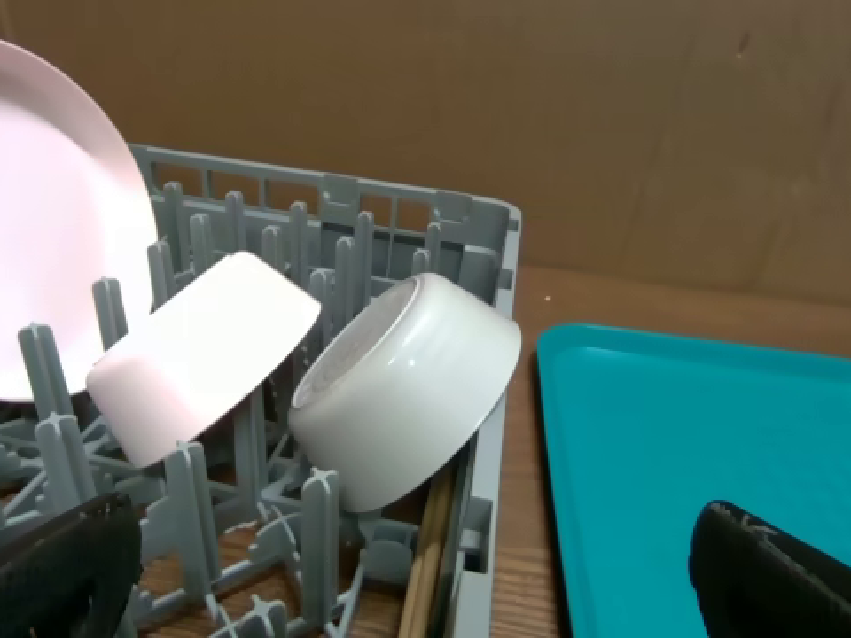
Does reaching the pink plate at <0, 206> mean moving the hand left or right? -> left
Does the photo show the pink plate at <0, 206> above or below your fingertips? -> above
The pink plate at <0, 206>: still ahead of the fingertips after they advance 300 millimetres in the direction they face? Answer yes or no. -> no
